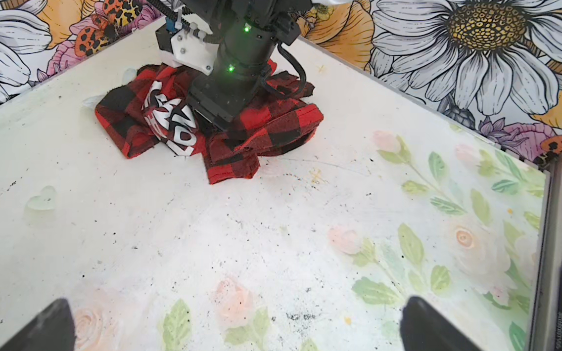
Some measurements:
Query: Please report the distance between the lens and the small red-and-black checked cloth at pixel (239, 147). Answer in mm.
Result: 435 millimetres
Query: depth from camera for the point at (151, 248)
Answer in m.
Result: 0.388 metres
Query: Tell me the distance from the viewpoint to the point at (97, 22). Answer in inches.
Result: 20.6 inches
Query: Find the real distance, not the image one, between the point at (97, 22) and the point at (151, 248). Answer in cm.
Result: 39.4 centimetres
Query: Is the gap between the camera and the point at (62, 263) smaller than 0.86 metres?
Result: yes
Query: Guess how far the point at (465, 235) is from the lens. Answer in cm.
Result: 49.4 centimetres
